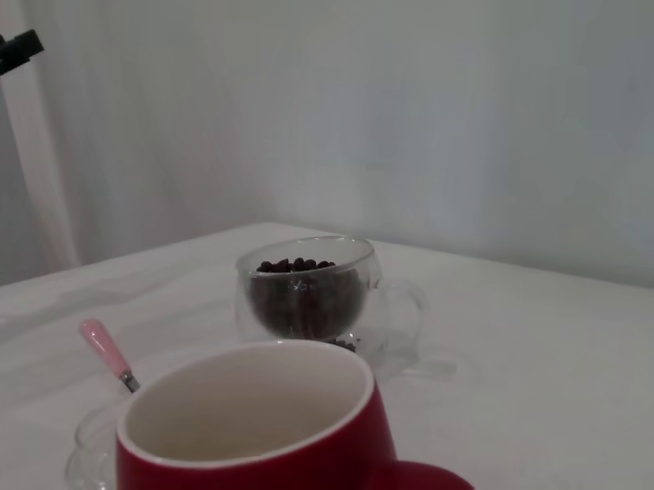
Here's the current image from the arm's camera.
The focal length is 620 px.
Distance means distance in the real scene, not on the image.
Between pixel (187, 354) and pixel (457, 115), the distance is 31 centimetres.
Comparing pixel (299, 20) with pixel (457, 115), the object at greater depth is pixel (299, 20).
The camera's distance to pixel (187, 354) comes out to 44 centimetres.
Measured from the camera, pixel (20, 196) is 114 centimetres away.
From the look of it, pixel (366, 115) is 63 centimetres from the camera.
